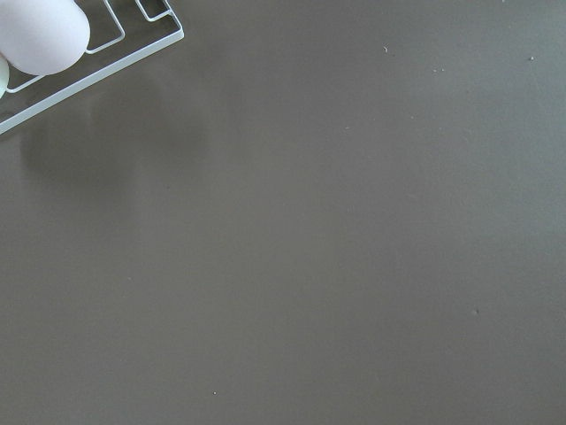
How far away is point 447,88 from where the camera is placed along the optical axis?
46.4cm

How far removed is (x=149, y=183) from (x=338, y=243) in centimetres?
20.2

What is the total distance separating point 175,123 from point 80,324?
219 millimetres

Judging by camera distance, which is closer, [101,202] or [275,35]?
[101,202]

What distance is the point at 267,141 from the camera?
1.433 ft

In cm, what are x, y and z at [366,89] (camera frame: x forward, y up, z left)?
(45.5, 13.8, -9.2)

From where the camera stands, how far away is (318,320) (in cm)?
41.1

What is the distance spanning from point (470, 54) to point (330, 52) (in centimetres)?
16.3

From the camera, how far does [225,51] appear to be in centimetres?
44.9

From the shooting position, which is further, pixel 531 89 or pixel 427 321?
pixel 531 89

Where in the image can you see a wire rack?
(89, 75)

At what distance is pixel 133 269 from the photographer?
40.5 centimetres

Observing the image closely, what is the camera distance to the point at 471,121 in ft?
1.507

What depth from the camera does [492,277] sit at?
0.433 metres

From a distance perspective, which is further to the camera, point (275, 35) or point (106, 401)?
point (275, 35)

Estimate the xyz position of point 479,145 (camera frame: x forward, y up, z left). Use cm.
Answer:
(45.6, 7.7, -21.7)

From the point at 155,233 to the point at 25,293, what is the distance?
13.3 cm

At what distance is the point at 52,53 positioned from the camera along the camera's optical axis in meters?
0.329
